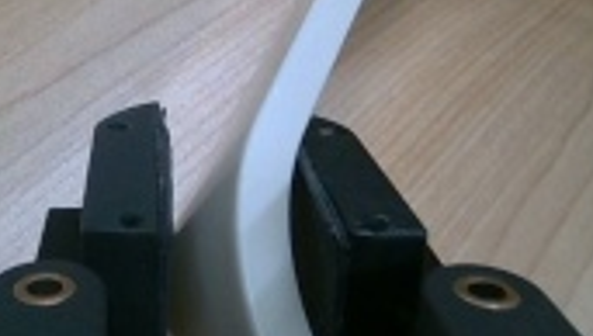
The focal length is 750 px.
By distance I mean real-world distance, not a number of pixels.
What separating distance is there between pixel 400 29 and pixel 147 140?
0.375 feet

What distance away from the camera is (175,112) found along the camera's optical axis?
160 mm

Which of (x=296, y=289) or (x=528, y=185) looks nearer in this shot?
(x=296, y=289)

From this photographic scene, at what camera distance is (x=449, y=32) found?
201mm

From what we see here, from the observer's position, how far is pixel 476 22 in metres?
0.21

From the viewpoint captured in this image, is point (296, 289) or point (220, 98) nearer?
point (296, 289)

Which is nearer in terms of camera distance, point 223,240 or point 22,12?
point 223,240

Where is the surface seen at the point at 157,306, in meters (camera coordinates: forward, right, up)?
(0.077, -0.014, -0.014)

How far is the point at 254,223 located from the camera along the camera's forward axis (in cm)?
8.2

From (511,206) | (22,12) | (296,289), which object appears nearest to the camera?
(296,289)

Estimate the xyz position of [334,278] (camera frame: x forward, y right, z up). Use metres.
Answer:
(0.078, 0.003, -0.011)

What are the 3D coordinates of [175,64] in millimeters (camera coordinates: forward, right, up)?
(165, -27, 23)

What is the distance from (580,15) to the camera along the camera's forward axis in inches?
8.74

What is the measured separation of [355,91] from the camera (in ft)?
0.59

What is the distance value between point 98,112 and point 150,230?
0.08 metres

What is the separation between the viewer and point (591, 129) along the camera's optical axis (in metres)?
0.20

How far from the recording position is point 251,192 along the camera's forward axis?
84mm

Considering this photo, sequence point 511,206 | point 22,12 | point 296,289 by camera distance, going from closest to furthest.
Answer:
point 296,289 < point 22,12 < point 511,206

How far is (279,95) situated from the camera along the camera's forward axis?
91 mm

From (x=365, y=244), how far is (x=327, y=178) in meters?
0.01

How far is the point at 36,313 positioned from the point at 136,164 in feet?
0.09

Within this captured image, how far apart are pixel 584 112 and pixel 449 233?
5.8cm

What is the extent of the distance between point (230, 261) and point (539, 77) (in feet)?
0.47
